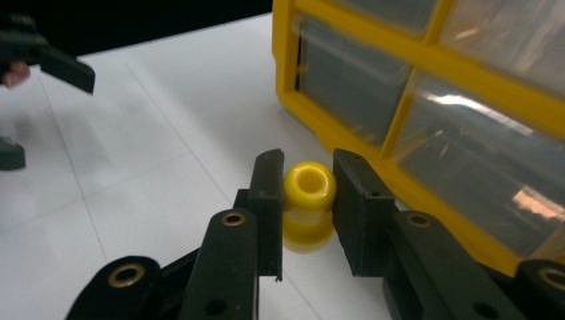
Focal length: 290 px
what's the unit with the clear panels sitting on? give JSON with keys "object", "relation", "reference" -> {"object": "unit with clear panels", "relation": "on", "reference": "white surface with thin grid lines"}
Any idea how far the small yellow spool at x=307, y=203 is from the surface at x=192, y=146, in cm? Tell me briefly. -> I'd say 21.5 cm.
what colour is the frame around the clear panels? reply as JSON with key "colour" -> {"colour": "yellow"}
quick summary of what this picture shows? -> A black gripper has a small round yellow piece with a hole in its end between its jaws, over a white surface beside a yellow-framed unit with clear panels, with part of another black gripper at the left.
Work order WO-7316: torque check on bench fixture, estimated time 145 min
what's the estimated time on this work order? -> The estimated time is 145 min.
For the log: distance between the surface at x=132, y=72 and the surface at x=552, y=198, in cm? Tell me briefly. -> Roughly 41.1 cm in a straight line.
